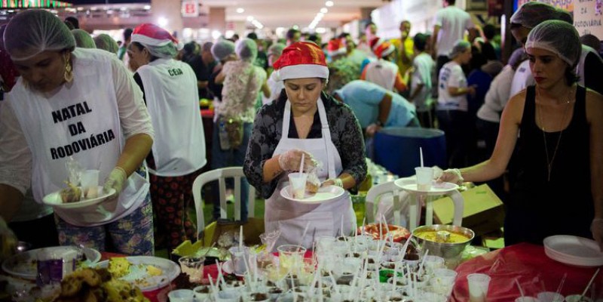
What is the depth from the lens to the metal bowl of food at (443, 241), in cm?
254.3
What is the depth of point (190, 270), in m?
2.18
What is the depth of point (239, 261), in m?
2.22
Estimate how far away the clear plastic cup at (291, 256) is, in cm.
212.5
